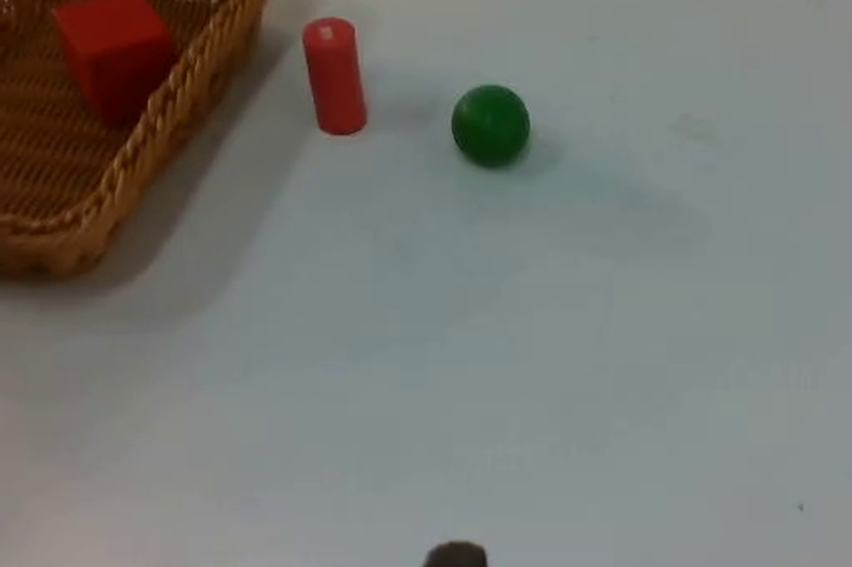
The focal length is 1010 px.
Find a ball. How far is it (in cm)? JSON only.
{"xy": [491, 119], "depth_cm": 56.4}
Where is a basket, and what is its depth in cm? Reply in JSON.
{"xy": [75, 175], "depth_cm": 56.2}
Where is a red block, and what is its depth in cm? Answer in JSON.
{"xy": [117, 39], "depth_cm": 55.5}
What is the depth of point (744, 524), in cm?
44.1
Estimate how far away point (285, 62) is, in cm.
65.2
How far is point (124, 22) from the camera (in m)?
0.566
